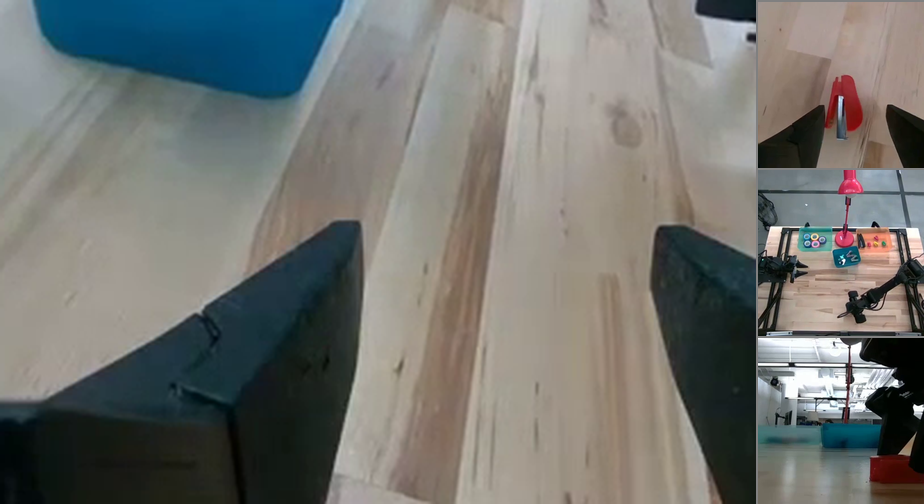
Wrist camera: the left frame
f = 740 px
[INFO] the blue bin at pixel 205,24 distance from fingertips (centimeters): 21.4
